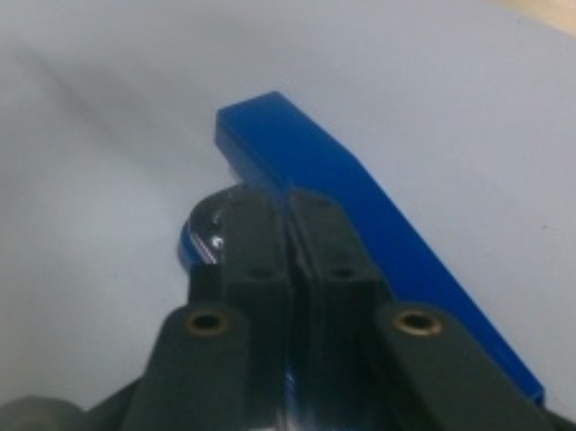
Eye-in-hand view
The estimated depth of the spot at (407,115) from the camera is 26.0 centimetres.
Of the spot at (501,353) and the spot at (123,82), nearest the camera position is the spot at (501,353).
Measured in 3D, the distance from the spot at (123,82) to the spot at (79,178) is 7.5 centimetres.
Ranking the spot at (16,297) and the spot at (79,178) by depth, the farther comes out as the spot at (79,178).
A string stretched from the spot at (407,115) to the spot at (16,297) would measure 18.3 centimetres.
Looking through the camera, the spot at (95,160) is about 22.5 centimetres away.
